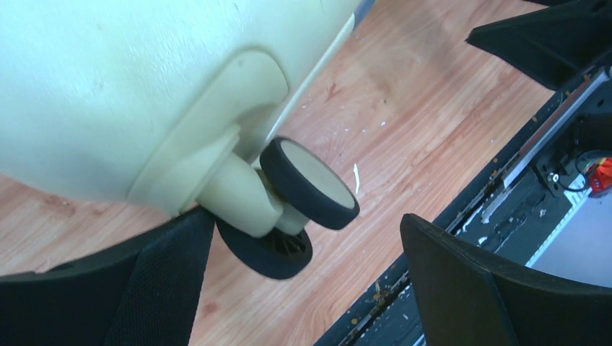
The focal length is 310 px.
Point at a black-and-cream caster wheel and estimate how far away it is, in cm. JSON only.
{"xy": [310, 184], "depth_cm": 12.6}
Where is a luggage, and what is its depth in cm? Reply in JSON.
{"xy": [108, 86], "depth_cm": 8.6}
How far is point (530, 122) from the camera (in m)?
0.429
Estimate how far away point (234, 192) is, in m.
0.117
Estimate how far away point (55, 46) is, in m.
0.081
